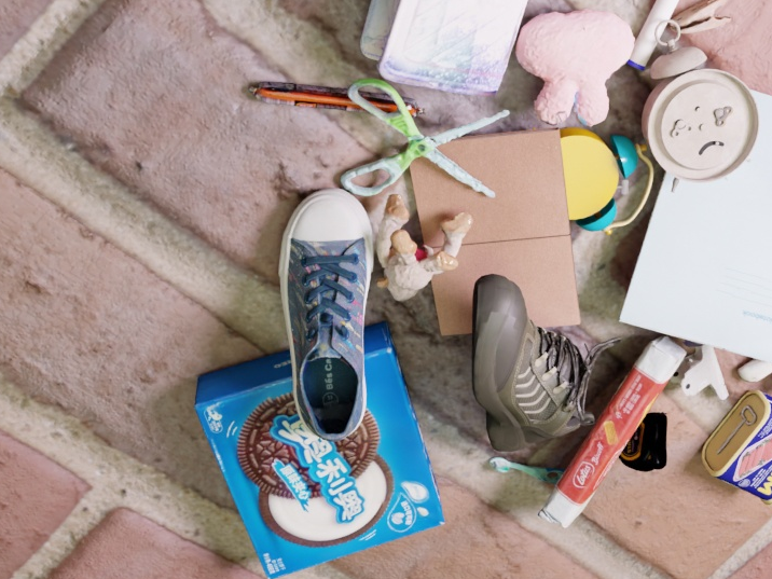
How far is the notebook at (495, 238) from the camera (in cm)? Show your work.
Edge pixels: (514, 132), (542, 327)
Physical size ≈ 18.9 cm
Size in the image = √((542 - 514)² + (327 - 132)²) = 197 px
Focal length ≈ 990 px
Depth = focal length × physical size / size in the image = 990 × 18.9 / 197 = 95.0 cm
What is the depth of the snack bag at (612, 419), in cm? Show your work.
Edge pixels: (674, 339), (551, 522)
Physical size ≈ 23.4 cm
Size in the image = √((674 - 551)² + (522 - 339)²) = 220 px
Depth = focal length × physical size / size in the image = 990 × 23.4 / 220 = 105.3 cm
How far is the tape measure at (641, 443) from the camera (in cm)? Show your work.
Edge pixels: (647, 413), (647, 471)
Physical size ≈ 6.5 cm
Size in the image = 471 - 413 = 58 px
Depth = focal length × physical size / size in the image = 990 × 6.5 / 58 = 110.9 cm
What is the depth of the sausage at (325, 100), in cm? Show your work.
Edge pixels: (248, 91), (414, 104)
Physical size ≈ 14.7 cm
Size in the image = √((414 - 248)² + (104 - 91)²) = 167 px
Depth = focal length × physical size / size in the image = 990 × 14.7 / 167 = 87.1 cm
